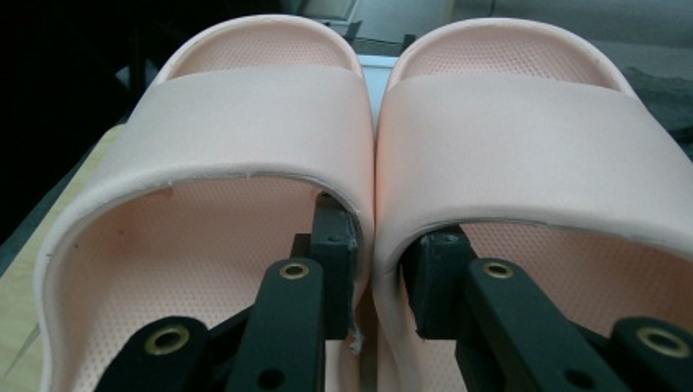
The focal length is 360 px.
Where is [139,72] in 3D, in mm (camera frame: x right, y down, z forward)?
(-687, -416, 1180)

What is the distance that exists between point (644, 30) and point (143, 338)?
6.464 feet

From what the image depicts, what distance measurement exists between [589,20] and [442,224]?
73.85 inches

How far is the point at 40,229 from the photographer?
1.270ft

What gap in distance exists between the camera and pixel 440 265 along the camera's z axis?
0.076 metres

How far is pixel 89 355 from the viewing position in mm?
103

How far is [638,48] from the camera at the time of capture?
54.12 inches

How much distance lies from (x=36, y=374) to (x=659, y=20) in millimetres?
2115

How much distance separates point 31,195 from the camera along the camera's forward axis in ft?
3.175

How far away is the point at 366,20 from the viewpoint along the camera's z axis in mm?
1675

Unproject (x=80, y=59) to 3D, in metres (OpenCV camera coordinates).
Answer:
(-0.758, -0.394, 1.009)

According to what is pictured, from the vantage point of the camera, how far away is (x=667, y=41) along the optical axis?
1380mm

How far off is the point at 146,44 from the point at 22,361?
44.39 inches

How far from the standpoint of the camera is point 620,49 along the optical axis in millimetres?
1379

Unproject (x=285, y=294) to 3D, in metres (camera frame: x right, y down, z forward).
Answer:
(-0.011, 0.018, 0.064)

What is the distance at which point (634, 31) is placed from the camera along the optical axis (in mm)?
1421
